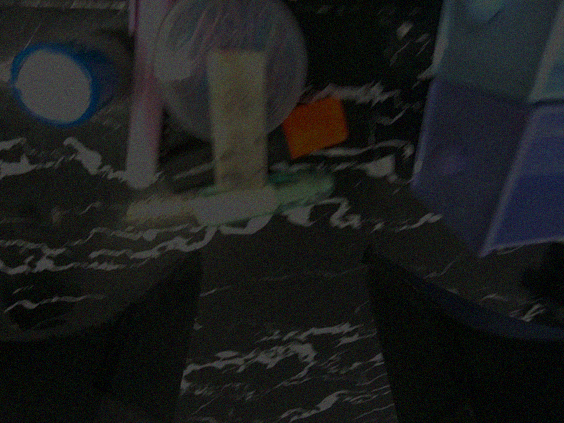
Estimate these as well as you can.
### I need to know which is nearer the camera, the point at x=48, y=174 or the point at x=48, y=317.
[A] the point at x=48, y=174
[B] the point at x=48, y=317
[A] the point at x=48, y=174

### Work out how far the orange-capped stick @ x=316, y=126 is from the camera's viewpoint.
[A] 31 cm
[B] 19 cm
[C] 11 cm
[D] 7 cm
[B] 19 cm

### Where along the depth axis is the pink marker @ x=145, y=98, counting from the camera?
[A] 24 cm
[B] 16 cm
[B] 16 cm

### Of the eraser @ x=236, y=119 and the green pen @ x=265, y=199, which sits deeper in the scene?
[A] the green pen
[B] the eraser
[A] the green pen

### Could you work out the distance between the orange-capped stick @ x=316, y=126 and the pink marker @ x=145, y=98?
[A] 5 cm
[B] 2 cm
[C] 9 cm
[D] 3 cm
[C] 9 cm

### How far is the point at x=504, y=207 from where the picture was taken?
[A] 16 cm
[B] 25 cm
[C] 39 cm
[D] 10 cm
[A] 16 cm

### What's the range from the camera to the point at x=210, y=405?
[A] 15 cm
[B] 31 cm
[B] 31 cm

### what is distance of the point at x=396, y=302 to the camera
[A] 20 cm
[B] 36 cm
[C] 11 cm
[C] 11 cm

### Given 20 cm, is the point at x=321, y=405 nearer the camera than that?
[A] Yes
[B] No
[B] No

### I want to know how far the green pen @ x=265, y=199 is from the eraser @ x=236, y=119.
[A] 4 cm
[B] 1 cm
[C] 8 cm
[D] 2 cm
[C] 8 cm

